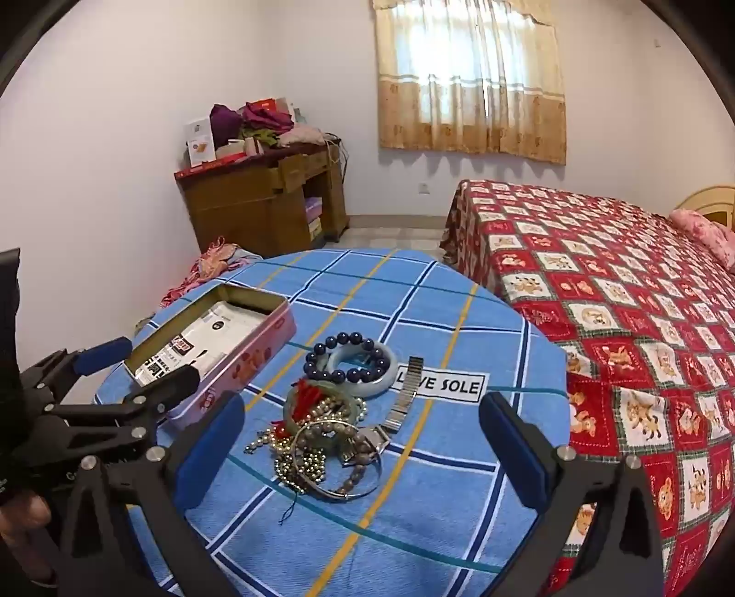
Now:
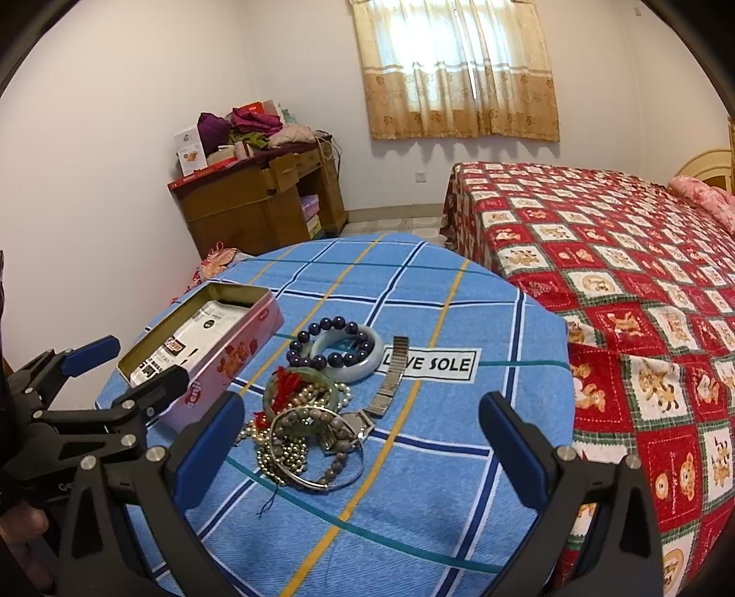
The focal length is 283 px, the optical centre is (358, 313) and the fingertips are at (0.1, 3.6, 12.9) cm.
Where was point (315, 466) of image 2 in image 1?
[333, 476]
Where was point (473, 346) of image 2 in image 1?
[482, 371]
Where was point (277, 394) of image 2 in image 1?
[297, 405]
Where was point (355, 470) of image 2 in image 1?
[372, 481]
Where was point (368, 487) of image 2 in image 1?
[385, 497]
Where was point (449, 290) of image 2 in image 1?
[460, 314]
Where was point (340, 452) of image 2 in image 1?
[359, 464]
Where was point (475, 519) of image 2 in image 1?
[483, 526]
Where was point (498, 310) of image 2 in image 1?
[505, 338]
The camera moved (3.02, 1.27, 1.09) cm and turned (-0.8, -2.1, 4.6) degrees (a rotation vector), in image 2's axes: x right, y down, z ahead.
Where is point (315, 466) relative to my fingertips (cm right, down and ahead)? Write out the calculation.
In image 1: (333, 476)
Lens distortion: too large to triangulate
Depth by eye ≈ 18.6 cm
Right of the camera ≈ -3.2 cm
Down from the camera ≈ 11.4 cm
Offset = (right, down, depth) − fingertips = (-3.2, 11.4, 18.6) − (0.1, 3.6, 12.9) = (-3.3, 7.8, 5.7) cm
Between the fingers? no
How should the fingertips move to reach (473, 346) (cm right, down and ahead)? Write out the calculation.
In image 1: (482, 371)
Lens distortion: too large to triangulate
Depth by eye ≈ 23.5 cm
Right of the camera ≈ 10.2 cm
Down from the camera ≈ 3.0 cm
Offset = (right, down, depth) − fingertips = (10.2, 3.0, 23.5) − (0.1, 3.6, 12.9) = (10.1, -0.6, 10.6) cm
Between the fingers? no
